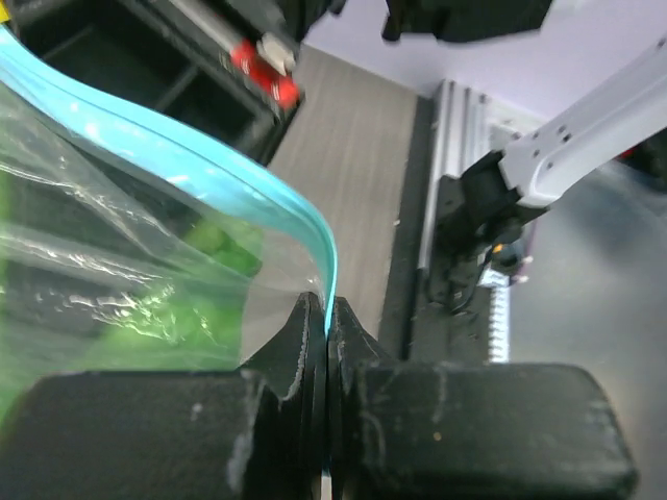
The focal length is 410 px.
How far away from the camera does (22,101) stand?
98mm

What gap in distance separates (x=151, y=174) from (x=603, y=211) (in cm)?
74.8

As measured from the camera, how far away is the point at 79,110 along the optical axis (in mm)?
99

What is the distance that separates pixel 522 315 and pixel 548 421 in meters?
0.555

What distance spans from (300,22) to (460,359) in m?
0.417

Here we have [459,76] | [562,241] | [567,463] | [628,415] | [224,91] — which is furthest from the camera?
[459,76]

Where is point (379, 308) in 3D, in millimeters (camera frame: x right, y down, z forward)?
(53, 66, 476)

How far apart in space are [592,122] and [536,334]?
0.955 feet

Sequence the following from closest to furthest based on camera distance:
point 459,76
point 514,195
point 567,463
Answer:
point 567,463 → point 514,195 → point 459,76

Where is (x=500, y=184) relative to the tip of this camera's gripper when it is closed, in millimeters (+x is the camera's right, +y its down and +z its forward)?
(173, -87, 266)

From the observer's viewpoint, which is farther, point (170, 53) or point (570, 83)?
point (570, 83)

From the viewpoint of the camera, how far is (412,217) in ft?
1.810

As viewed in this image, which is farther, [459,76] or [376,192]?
[459,76]

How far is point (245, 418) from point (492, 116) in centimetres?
74.8

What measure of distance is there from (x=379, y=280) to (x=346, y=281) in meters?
0.043

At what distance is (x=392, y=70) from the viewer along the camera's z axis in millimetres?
669

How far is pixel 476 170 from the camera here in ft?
1.445

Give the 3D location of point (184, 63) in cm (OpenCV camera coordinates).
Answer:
(-3.9, -4.9, 10.6)

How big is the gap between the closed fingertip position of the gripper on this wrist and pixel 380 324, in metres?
0.333

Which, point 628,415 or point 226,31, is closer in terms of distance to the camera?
point 226,31

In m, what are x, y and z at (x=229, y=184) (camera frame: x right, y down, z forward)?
(-0.028, -0.018, 0.109)

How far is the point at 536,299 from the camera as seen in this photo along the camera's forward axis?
1.804ft

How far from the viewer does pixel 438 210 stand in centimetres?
55.1

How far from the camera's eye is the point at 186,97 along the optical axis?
109mm

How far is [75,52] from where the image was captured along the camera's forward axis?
0.359 feet

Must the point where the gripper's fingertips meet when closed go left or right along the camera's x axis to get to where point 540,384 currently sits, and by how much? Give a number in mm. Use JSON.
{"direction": "right", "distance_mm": 20}

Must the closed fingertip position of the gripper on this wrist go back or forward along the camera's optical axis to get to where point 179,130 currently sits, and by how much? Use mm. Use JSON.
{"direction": "back", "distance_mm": 44}
